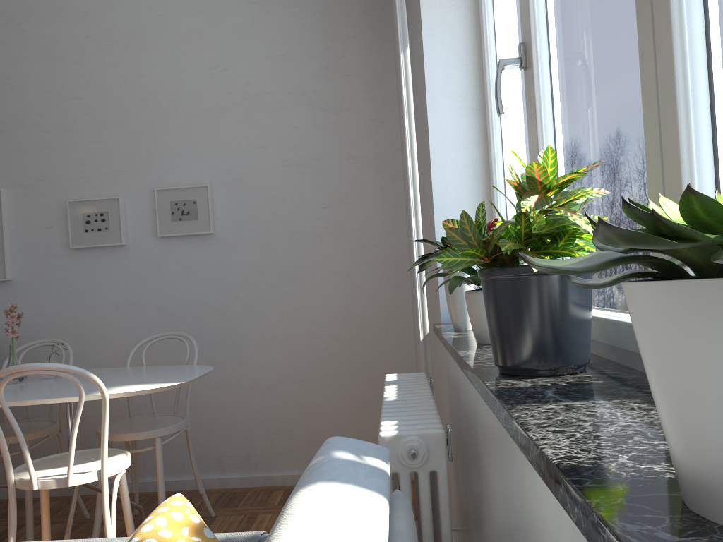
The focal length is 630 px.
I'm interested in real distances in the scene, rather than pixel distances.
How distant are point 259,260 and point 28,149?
1.49 metres

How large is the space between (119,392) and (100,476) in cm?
29

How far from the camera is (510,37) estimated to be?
2016 mm

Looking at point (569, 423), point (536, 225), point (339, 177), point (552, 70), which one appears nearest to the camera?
point (569, 423)

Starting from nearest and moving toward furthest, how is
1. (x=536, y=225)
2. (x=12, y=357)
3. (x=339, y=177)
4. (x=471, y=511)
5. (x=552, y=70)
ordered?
(x=536, y=225), (x=552, y=70), (x=471, y=511), (x=12, y=357), (x=339, y=177)

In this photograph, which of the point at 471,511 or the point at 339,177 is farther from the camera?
the point at 339,177

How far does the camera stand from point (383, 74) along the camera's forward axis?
11.5 ft

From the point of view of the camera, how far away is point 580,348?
1.02 meters

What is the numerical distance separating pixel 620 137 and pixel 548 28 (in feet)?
1.87

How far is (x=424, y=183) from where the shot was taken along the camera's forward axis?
2884 millimetres

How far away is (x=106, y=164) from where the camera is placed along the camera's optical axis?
358cm

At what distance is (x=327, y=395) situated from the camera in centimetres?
352

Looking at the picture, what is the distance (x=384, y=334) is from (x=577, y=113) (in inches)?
88.9

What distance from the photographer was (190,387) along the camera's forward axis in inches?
120

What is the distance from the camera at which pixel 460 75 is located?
7.82ft

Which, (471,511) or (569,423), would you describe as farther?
(471,511)

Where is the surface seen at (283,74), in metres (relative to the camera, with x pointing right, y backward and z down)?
(-0.44, -3.53, -1.17)

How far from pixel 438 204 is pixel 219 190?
1610mm

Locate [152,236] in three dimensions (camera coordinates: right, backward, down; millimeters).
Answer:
(-1189, -3568, -262)

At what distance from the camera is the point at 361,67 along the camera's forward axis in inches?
138

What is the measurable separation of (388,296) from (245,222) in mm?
909

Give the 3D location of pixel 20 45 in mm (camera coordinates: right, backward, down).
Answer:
(-1963, -3608, -1363)

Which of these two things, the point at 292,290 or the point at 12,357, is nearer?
the point at 12,357
